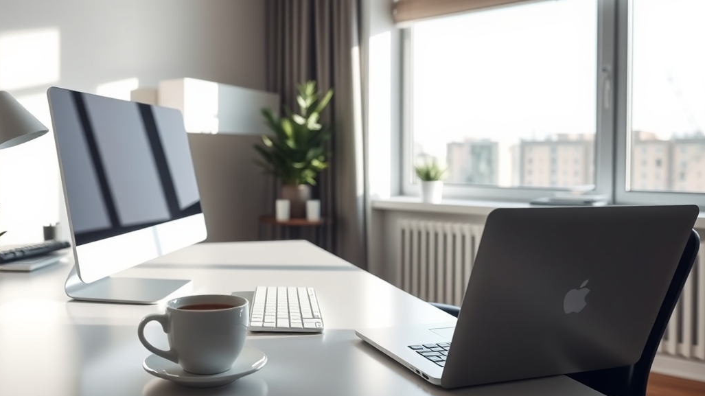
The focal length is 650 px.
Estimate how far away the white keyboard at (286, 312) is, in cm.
113.5
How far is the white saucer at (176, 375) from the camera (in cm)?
79.5
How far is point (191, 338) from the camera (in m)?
0.78
